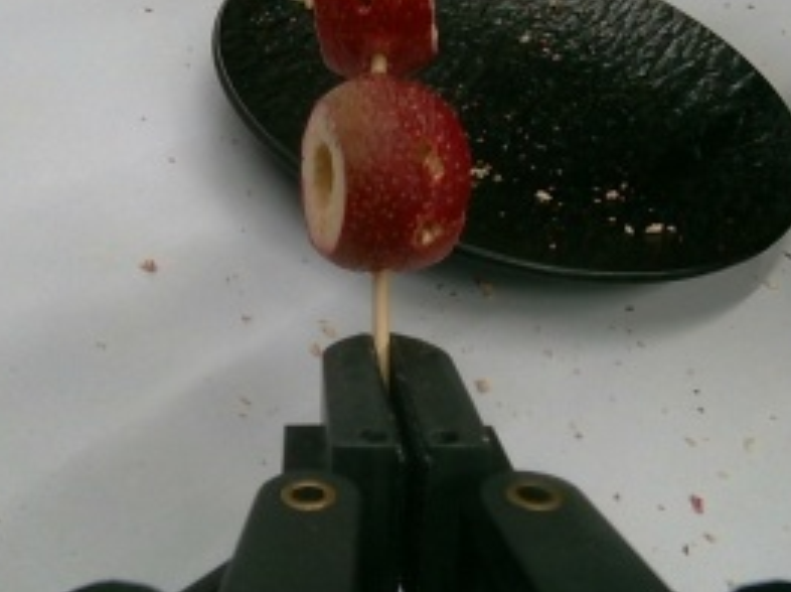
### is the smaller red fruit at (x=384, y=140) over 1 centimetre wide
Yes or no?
yes

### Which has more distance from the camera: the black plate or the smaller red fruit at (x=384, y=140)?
black plate

